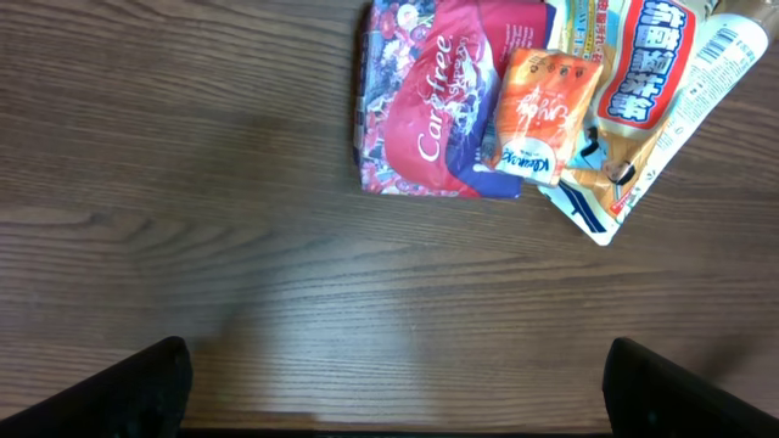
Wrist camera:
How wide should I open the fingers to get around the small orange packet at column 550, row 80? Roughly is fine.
5 cm
